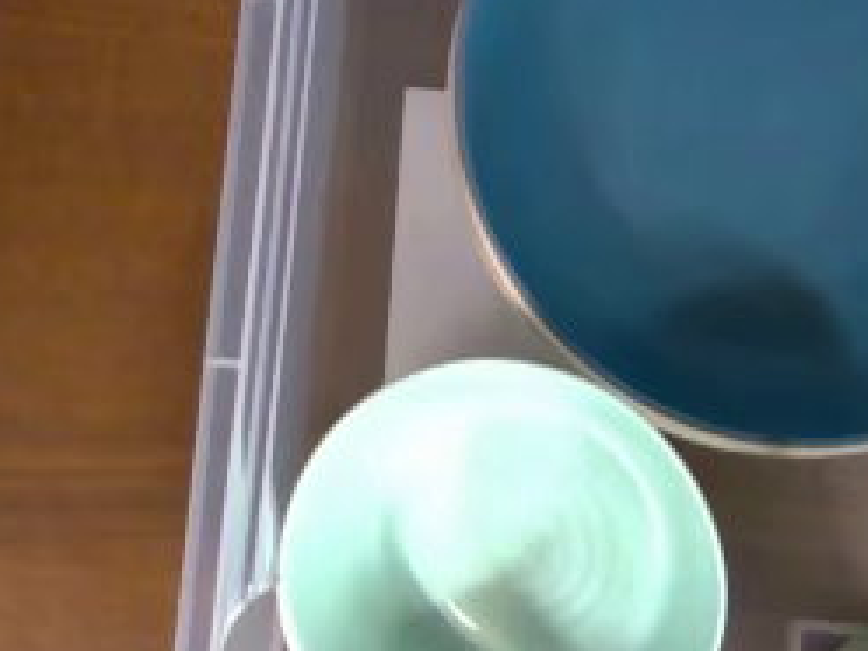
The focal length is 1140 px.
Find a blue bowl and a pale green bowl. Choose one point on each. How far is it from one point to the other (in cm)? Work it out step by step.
Blue bowl: at (824, 54), depth ≈ 35.7 cm
Pale green bowl: at (498, 558), depth ≈ 35.9 cm
Difference in the image plane ≈ 18.9 cm
Depth difference = 35.9 − 35.7 = 0.2 cm
Straight-line distance = √(difference in the image plane² + depth difference²) = √(18.9² + 0.2²) = 18.9 cm
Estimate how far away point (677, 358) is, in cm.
35.9
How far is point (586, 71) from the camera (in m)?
0.36
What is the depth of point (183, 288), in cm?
38.0
